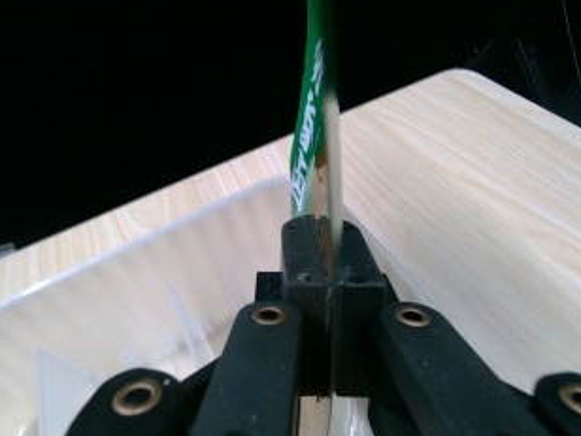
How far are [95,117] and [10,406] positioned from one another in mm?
616

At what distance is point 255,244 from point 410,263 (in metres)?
0.113

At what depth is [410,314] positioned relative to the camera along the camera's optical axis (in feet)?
0.239

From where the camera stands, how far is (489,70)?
48.56 inches

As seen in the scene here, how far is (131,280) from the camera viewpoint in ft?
0.717

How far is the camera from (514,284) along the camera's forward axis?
0.266 meters

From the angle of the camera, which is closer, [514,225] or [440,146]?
[514,225]

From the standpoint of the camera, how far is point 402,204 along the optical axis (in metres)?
0.324

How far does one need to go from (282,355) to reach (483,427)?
0.090 feet

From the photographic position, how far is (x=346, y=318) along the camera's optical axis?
2.97 inches

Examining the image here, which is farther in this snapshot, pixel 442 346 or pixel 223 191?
pixel 223 191

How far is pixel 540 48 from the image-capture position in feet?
3.717

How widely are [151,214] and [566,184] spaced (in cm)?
33.4

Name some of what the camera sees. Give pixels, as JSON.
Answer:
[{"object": "snack packet", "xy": [314, 134]}]

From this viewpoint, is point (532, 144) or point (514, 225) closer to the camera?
point (514, 225)

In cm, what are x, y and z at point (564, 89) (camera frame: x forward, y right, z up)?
(114.8, 75.2, 35.3)

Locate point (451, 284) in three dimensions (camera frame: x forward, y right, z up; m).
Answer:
(0.272, 0.105, -0.043)

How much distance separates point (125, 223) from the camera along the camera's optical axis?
35.6 centimetres
